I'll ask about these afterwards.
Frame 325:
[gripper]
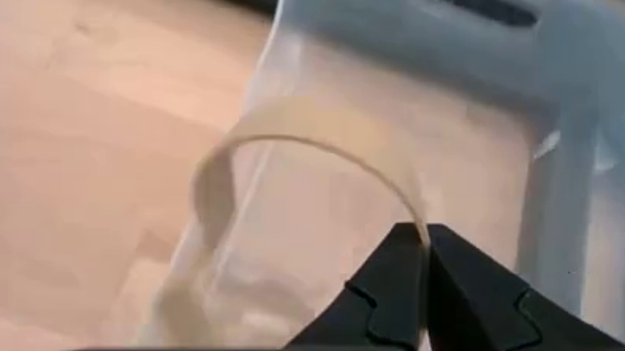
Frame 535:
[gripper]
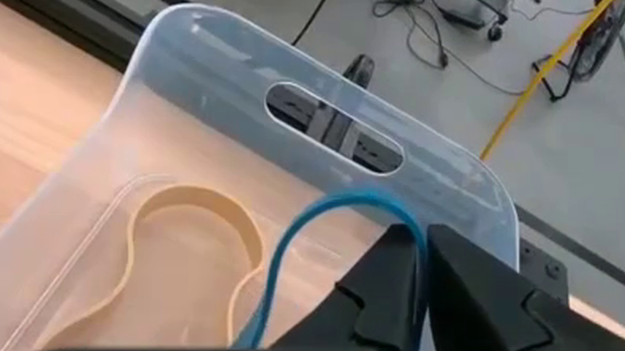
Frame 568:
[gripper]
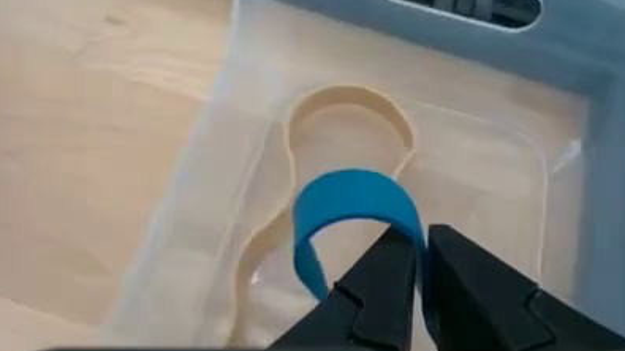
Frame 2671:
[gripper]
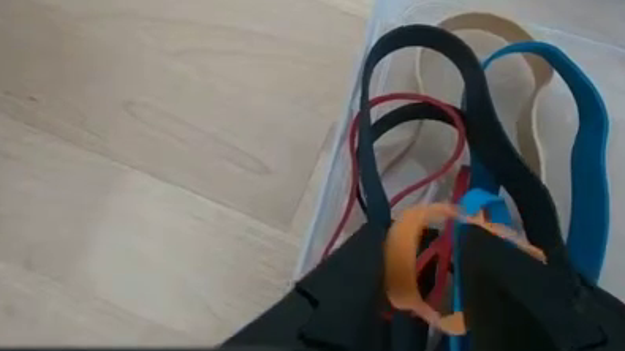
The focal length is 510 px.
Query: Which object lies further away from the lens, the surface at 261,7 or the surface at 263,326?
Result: The surface at 261,7.
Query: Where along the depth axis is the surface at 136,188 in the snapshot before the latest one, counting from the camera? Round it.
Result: Approx. 20 centimeters.
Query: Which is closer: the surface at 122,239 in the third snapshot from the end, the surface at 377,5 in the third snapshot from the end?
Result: The surface at 122,239 in the third snapshot from the end.
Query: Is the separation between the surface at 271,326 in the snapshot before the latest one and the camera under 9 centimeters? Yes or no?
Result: No.
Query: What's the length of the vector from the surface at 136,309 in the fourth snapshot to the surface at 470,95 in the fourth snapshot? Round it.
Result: Approx. 14 centimeters.
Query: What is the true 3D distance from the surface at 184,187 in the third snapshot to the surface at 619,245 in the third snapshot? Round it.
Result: Approx. 17 centimeters.
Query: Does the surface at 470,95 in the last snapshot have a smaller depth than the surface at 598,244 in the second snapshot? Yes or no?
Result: Yes.
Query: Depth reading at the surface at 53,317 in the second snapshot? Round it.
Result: Approx. 17 centimeters.
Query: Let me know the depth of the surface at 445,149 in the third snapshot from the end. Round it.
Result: Approx. 20 centimeters.
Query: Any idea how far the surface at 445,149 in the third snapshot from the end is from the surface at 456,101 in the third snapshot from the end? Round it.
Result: Approx. 184 centimeters.
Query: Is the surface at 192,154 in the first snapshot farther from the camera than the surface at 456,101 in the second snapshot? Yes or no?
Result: No.
